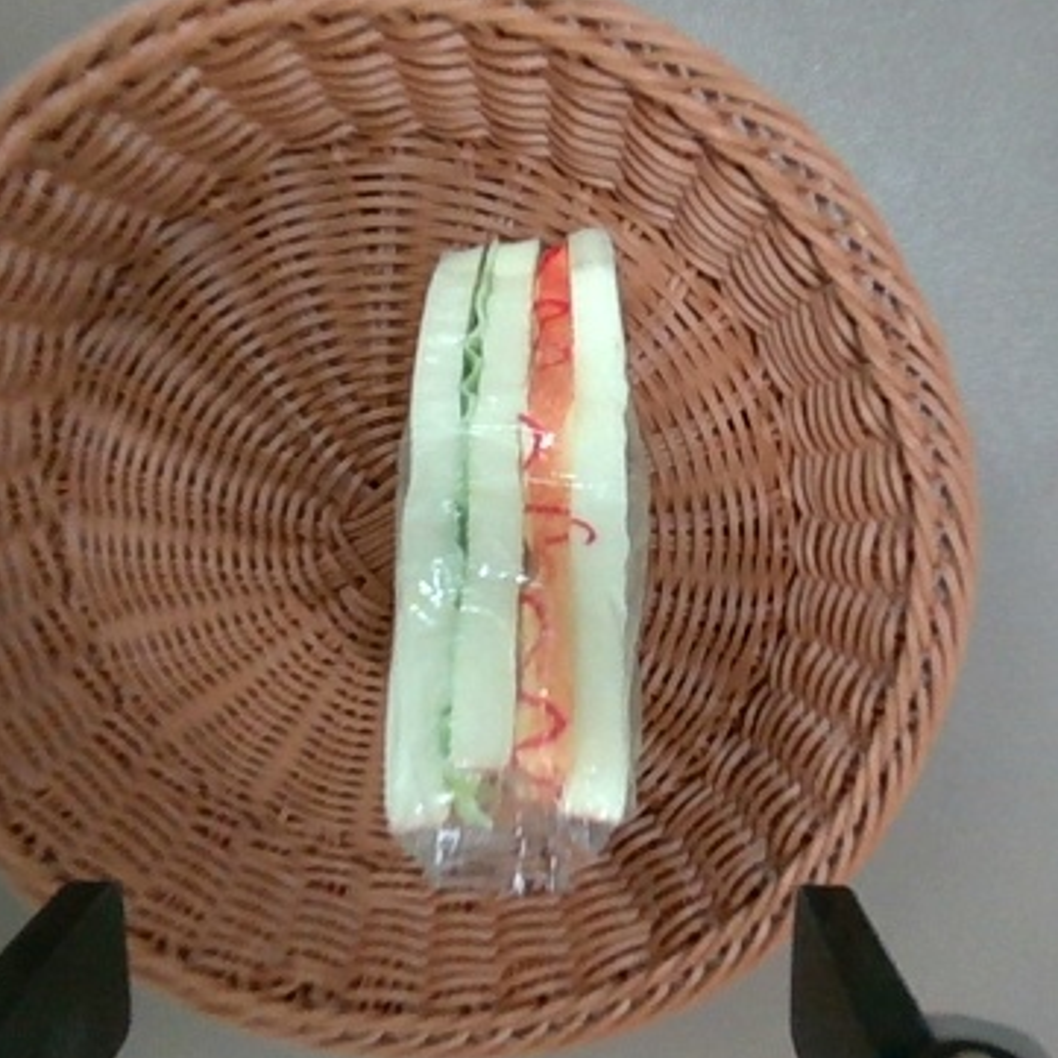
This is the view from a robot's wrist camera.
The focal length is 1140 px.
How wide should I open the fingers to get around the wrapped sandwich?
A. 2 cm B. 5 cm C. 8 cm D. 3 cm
B.
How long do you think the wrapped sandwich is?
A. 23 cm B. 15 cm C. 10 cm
B.
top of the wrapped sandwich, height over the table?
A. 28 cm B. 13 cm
B.
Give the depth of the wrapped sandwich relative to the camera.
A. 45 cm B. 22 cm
B.
